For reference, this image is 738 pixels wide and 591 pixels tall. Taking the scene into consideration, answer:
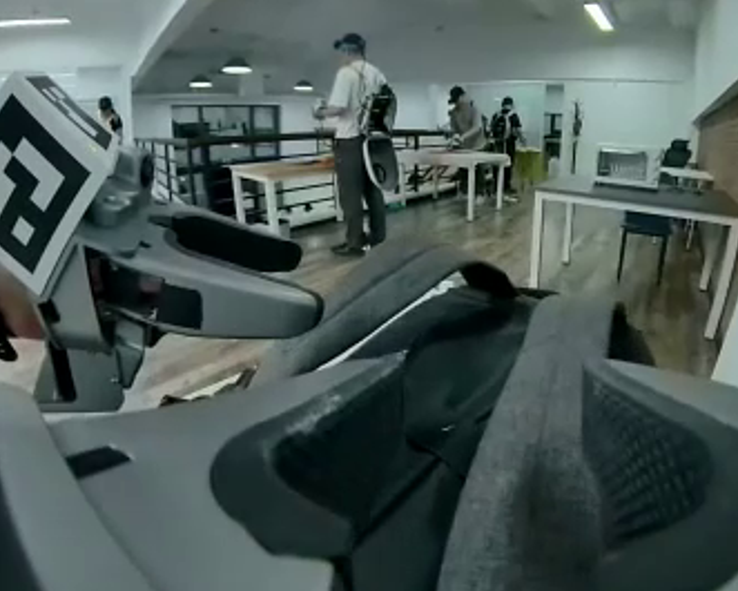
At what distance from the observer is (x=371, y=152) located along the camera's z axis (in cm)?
281.5

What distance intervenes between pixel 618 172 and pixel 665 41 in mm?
4652

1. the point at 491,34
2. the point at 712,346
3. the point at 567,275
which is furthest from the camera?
the point at 491,34

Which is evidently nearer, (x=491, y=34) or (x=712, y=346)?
(x=712, y=346)

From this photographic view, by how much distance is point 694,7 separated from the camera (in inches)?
81.29

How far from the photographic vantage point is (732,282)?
3.831 ft

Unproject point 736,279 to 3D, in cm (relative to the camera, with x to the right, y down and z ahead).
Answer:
(182.5, 6.8, 109.8)

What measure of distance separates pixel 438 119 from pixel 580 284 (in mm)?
4062

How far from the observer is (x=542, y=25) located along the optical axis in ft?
13.060

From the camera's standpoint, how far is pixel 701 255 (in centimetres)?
232.8

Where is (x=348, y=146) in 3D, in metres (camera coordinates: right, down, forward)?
(-0.226, -1.274, 2.824)

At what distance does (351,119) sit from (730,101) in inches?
127.10

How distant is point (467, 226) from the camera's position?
3982 mm

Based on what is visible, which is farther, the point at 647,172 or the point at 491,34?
the point at 491,34

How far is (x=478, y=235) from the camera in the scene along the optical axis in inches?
144.90

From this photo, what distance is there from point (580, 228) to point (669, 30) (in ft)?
13.696

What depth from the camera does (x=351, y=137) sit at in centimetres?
277.2

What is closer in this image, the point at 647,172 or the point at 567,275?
the point at 647,172

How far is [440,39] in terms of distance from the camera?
4.869 metres

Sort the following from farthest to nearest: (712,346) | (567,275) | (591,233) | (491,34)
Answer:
1. (491,34)
2. (591,233)
3. (567,275)
4. (712,346)

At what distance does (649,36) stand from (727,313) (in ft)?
17.937

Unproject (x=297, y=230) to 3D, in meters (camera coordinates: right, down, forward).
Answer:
(-0.885, -0.757, 4.232)

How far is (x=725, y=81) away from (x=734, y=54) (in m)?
0.330
